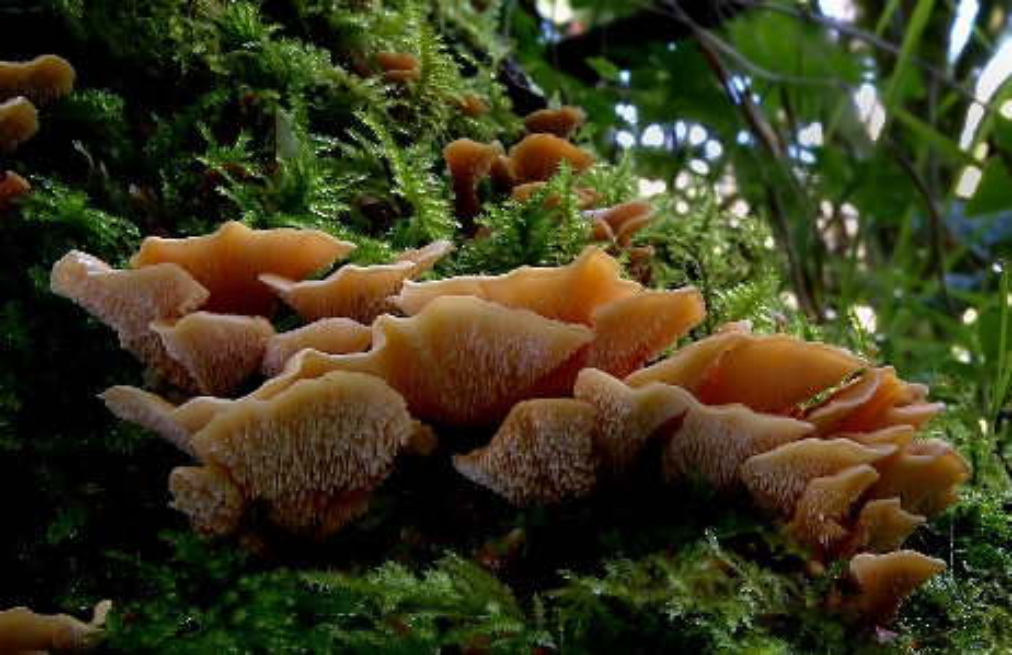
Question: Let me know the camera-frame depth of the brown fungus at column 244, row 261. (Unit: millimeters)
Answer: 201 mm

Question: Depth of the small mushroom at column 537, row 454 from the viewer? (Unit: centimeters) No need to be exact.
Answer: 19 cm

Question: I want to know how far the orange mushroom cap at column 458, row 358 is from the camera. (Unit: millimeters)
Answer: 189 mm

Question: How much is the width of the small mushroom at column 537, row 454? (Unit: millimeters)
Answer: 20 mm

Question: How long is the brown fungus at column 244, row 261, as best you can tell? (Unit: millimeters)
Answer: 34 mm

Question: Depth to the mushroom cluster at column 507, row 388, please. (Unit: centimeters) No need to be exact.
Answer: 20 cm

